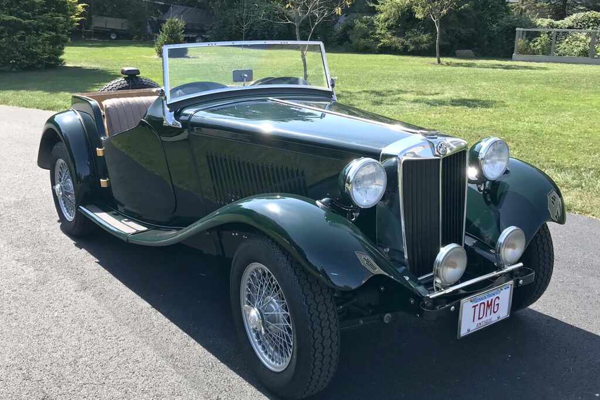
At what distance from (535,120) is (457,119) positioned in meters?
1.47

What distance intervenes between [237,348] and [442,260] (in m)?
1.28

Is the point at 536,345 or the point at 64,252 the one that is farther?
the point at 64,252

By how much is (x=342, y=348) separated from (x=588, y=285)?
1.93 m

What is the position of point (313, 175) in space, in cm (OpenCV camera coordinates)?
(7, -14, 296)

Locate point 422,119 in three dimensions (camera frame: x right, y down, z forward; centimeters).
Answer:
(231, -152, 1016)

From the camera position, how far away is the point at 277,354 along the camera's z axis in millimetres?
2713

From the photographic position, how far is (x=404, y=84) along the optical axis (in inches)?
611

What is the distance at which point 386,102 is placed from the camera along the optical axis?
40.2ft

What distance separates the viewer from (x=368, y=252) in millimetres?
2473

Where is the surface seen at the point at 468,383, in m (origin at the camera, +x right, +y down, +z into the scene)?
(0.86, 0.94, 2.75)

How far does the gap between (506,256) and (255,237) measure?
133 centimetres

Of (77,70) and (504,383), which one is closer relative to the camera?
(504,383)

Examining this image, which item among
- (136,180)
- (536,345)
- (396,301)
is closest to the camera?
(396,301)

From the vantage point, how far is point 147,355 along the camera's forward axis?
2.97 meters

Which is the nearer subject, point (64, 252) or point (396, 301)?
point (396, 301)

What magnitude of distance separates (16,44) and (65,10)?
2.20 meters

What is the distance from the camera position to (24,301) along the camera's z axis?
11.7ft

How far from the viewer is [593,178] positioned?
633 cm

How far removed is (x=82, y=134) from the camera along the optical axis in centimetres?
446

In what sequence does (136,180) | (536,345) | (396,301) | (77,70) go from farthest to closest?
1. (77,70)
2. (136,180)
3. (536,345)
4. (396,301)

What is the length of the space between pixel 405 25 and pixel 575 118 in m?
19.4

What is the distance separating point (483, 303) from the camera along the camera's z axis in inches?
104
